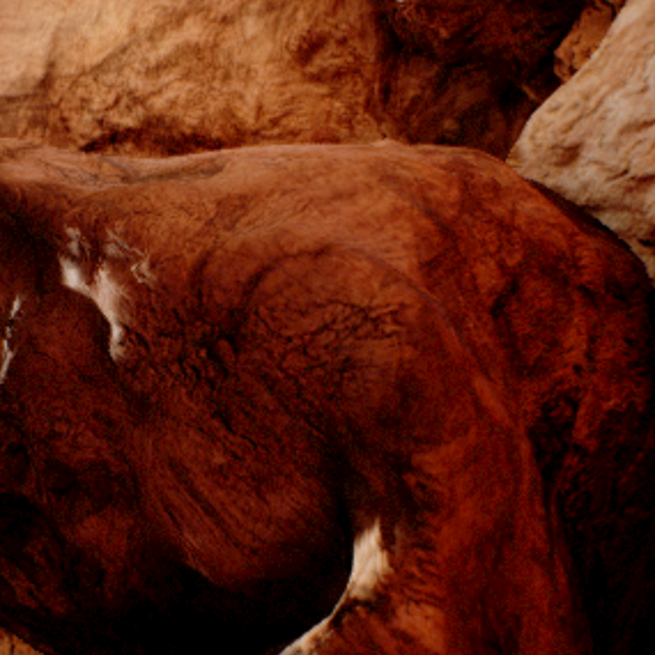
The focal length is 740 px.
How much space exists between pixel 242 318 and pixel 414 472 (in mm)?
1880

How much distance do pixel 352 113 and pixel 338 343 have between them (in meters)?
17.3

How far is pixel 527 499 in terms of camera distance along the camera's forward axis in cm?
741

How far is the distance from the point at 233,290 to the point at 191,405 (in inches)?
45.4

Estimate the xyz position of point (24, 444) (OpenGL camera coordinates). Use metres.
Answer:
(-3.46, -1.34, -7.88)

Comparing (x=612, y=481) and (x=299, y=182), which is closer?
(x=299, y=182)

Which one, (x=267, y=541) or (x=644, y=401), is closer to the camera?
(x=267, y=541)

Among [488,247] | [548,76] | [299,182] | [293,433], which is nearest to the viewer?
[293,433]

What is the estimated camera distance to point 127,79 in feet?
67.1

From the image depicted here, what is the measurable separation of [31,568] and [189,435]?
471cm

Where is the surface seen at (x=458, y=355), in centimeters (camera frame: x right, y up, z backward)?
(99, -22, -619)

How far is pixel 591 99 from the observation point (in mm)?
12279

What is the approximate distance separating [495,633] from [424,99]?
61.3ft

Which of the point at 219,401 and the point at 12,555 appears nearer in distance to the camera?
the point at 219,401

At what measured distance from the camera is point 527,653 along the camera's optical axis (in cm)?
633

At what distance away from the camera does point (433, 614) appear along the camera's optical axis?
542 cm

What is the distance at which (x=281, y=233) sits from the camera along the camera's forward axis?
20.2 ft

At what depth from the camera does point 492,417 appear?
647 cm

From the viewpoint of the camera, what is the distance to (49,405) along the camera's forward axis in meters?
7.59

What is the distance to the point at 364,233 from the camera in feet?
22.4

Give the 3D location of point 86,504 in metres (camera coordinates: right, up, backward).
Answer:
(-2.71, -1.98, -7.87)

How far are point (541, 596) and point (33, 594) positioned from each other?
6780 mm

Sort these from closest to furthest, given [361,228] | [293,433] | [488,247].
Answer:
[293,433] → [361,228] → [488,247]
